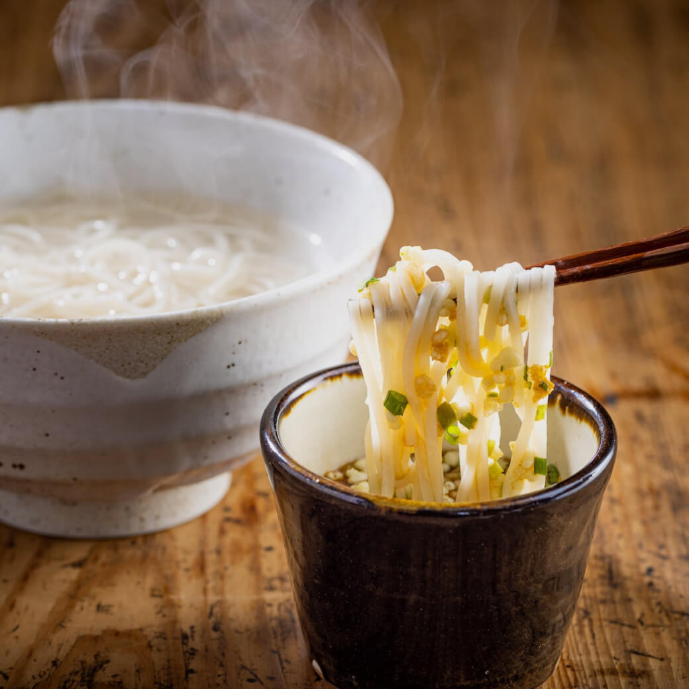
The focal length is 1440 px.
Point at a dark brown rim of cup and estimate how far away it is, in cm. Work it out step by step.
Position in the image: (448, 510)
Endpoints: (260, 444), (613, 460)
Size in the image = √((613 − 260)² + (460 − 444)²) = 353 px
Actual size ≈ 8.5 cm
Depth = focal length × actual size ÷ size in the image = 1440 × 8.5 ÷ 353 = 34.7 cm
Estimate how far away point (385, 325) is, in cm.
35.0
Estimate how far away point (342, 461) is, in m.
0.397
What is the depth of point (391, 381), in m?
0.358
